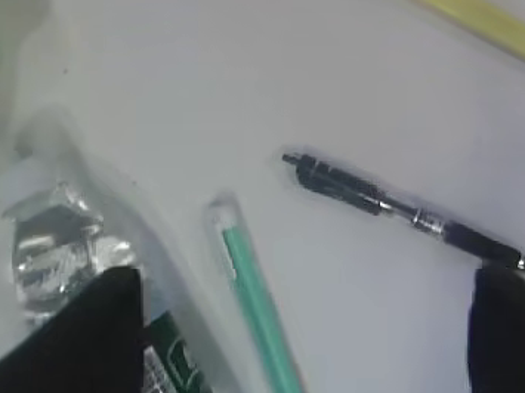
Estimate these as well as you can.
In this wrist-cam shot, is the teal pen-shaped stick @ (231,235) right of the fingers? No
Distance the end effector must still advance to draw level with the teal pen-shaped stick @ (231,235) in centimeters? 22.1
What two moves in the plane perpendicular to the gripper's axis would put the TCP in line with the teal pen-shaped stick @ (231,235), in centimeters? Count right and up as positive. [-3.5, -11.0]
